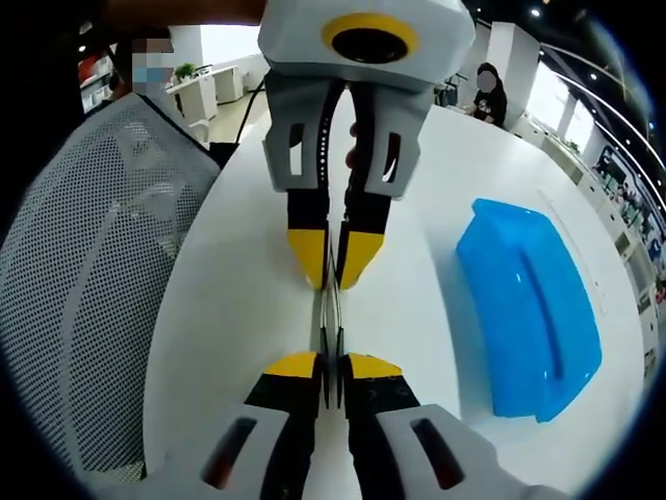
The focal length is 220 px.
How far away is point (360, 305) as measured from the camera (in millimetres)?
145

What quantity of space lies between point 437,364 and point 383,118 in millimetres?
148

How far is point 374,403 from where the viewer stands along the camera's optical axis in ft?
0.202

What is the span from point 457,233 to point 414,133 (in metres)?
0.132

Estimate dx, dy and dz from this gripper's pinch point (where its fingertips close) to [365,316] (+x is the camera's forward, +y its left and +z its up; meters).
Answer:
(0.015, -0.016, 0.021)

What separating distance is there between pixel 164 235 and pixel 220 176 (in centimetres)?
10.0

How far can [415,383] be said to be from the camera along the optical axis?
0.113 m

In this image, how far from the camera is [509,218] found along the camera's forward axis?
152 mm

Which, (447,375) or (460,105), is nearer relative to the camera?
(447,375)

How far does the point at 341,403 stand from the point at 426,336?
0.070m

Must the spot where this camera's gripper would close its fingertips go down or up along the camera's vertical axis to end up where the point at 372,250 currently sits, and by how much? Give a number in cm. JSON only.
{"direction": "up", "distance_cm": 6.4}

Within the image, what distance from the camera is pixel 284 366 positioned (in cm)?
8.9

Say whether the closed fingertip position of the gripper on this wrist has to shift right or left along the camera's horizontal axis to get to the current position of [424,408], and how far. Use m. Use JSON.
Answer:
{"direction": "right", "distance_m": 0.025}

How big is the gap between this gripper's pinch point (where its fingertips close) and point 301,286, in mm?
54

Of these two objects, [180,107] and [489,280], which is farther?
[180,107]

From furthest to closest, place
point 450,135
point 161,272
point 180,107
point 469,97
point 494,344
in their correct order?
1. point 180,107
2. point 469,97
3. point 450,135
4. point 161,272
5. point 494,344

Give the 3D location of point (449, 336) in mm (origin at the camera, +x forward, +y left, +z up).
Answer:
(132, -80, -58)

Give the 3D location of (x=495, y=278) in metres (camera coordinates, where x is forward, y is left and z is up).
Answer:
(0.122, -0.111, -0.017)

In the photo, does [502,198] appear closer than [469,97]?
Yes

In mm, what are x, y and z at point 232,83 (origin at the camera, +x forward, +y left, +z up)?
(2605, 1754, 2913)

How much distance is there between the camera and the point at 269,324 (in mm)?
132

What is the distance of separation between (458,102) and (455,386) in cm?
287.9

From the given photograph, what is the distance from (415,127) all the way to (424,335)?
0.417 feet

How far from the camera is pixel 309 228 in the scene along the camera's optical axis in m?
0.118

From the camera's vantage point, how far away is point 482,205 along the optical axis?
14.0 cm

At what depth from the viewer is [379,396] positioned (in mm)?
66

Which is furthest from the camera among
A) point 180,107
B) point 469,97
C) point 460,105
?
point 180,107
